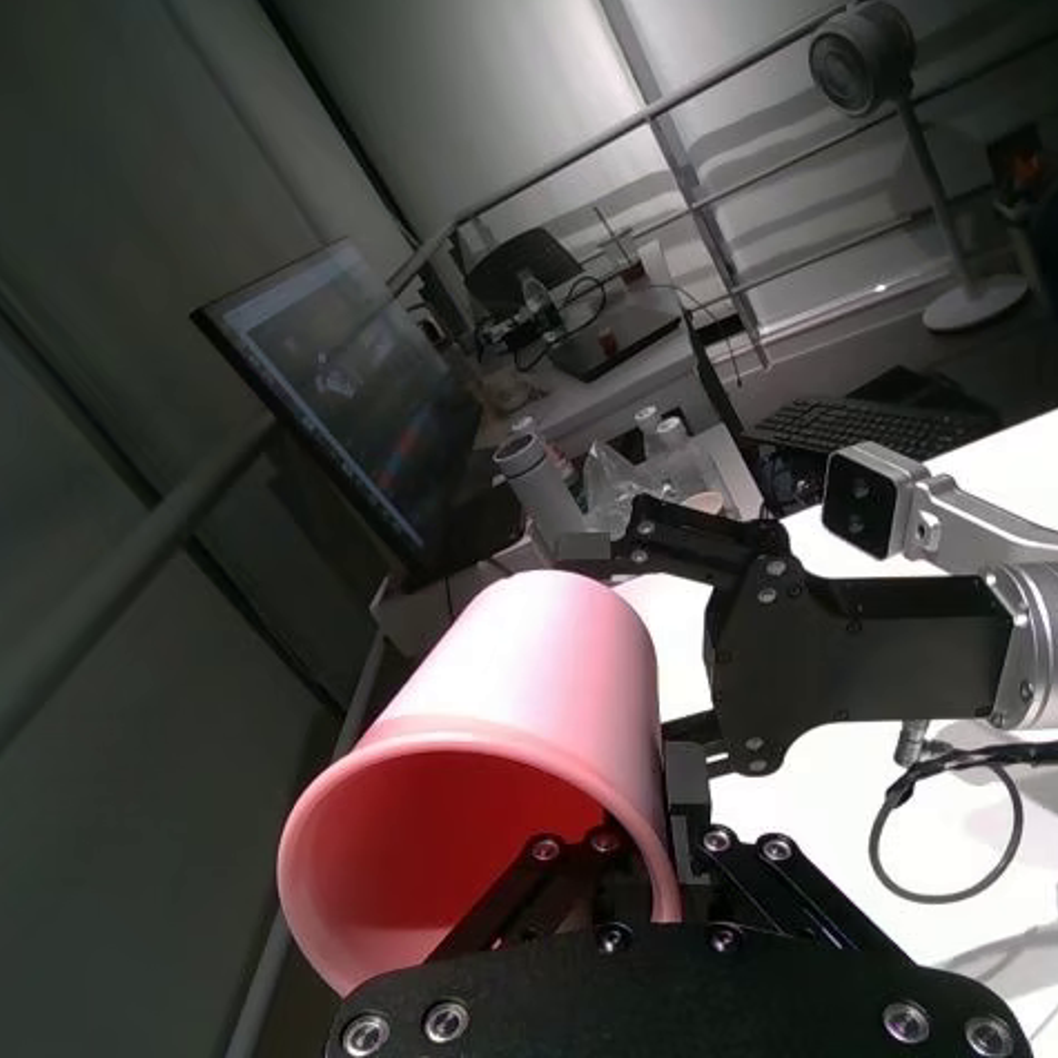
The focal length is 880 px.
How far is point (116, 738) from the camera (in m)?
1.014
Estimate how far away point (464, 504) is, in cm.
140.9
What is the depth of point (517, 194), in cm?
321.2
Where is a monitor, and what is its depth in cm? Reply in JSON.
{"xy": [337, 424], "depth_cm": 99.8}
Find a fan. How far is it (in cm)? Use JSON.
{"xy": [865, 56], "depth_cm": 224.1}
